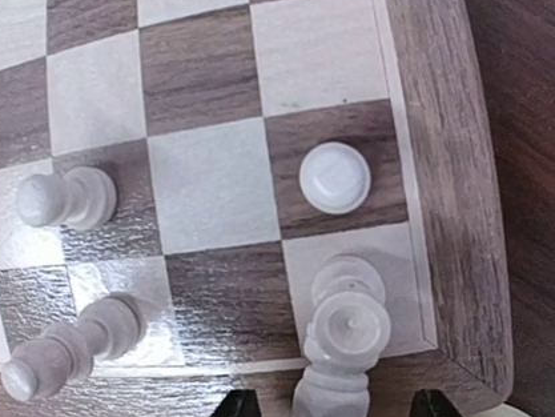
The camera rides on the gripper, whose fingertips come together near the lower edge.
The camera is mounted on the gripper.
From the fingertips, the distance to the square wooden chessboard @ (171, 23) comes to ten centimetres.
